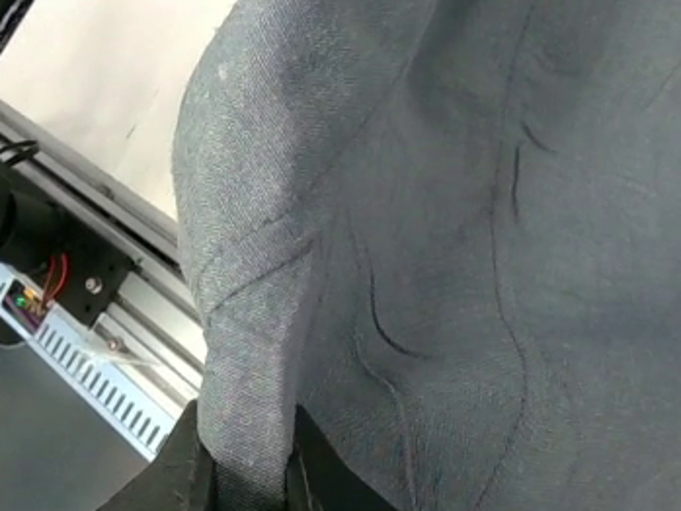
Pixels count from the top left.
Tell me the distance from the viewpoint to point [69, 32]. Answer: ~723 millimetres
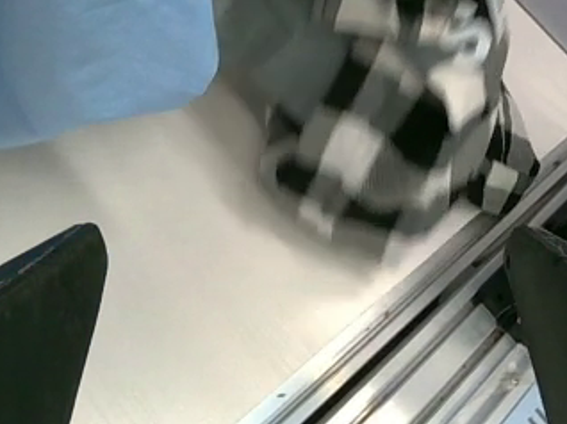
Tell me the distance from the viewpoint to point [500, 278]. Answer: ~569 millimetres
